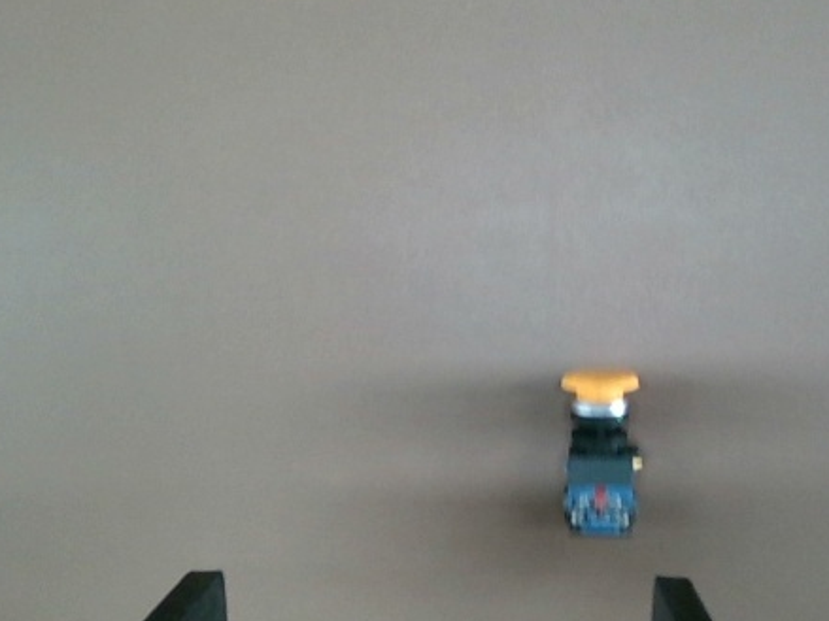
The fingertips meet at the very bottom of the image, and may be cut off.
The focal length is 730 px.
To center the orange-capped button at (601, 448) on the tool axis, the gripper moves 7 cm right and 2 cm down.
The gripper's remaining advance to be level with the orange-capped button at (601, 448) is 19 cm.
